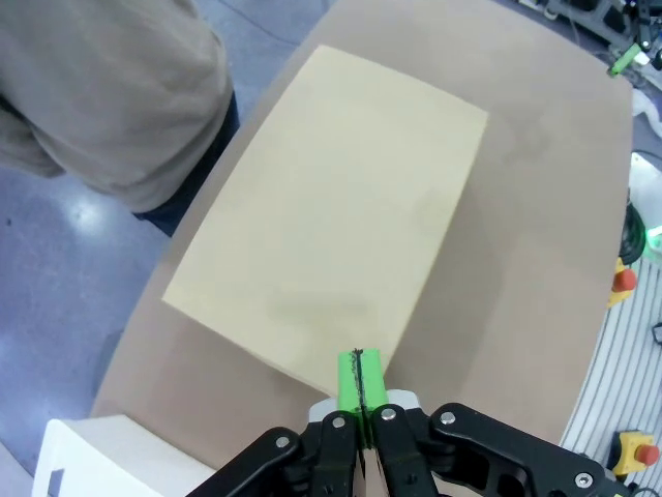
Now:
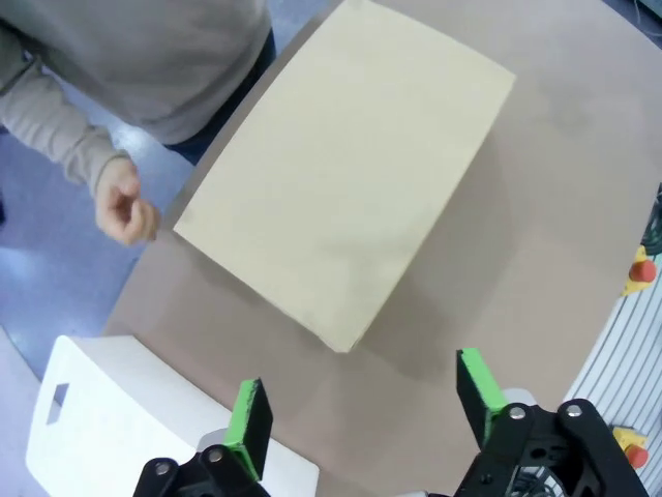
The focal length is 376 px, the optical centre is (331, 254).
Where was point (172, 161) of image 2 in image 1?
[134, 233]
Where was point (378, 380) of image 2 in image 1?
hidden
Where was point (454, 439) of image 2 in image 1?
hidden
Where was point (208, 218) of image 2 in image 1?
[200, 284]
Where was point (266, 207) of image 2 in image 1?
[260, 267]
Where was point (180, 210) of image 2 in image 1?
[166, 279]
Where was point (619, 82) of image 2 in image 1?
[575, 104]
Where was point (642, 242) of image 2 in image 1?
[620, 254]
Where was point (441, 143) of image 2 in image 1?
[425, 185]
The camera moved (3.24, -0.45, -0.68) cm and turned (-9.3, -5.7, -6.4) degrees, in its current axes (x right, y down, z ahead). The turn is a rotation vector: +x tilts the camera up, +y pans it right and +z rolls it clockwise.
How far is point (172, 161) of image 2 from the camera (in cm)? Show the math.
Match in image 1: (134, 233)
Lens distortion: too large to triangulate
Depth by eye ≈ 154.5 cm
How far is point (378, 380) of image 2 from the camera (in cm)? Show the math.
Match in image 1: hidden, so can't triangulate
Depth by eye ≈ 44.7 cm
